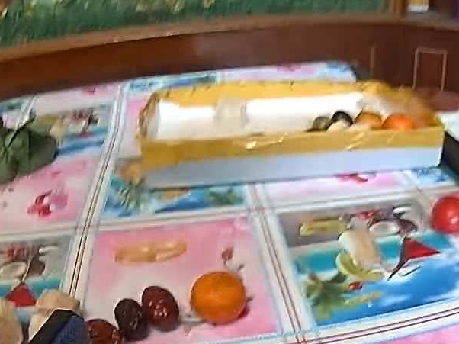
> If the frame were rotated by one half-turn, where would the red fruit at column 447, row 217 sit relative to the orange at column 219, row 293, left or right?
Left
> To move the red fruit at column 447, row 217 onto the spot of the orange at column 219, row 293 by the shortest path, which way does it go in the image, right or left?
Left
